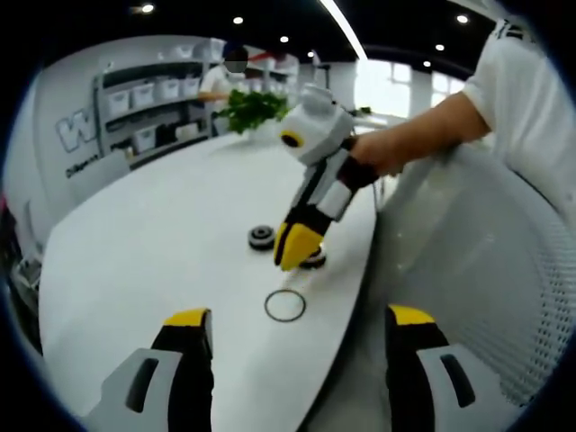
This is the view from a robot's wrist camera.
- Need the farther of the point at [296, 135] and the point at [351, 84] from the camera.
- That would be the point at [351, 84].
- The point at [400, 206] farther than the point at [348, 335] by?
- Something like 4.7 inches.
- Tell me the distance between the point at [400, 206] and the point at [296, 135].
- About 8.8 inches.
- Is the point at [219, 211] more remote from the camera than the point at [414, 123]? Yes or no?
- Yes.
- For this image, is the point at [250, 317] less than 3.2 inches away from the camera? Yes or no?
- No.
- How far are the point at [414, 123] and the point at [348, 335] from each other?
- About 11.1 inches, straight-line.
